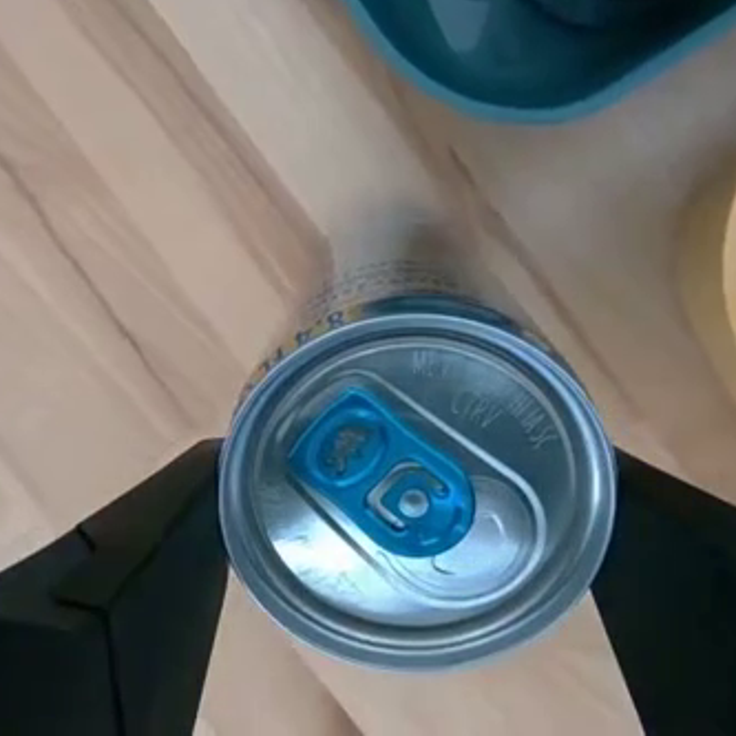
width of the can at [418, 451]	5cm.
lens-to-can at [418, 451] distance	9cm.
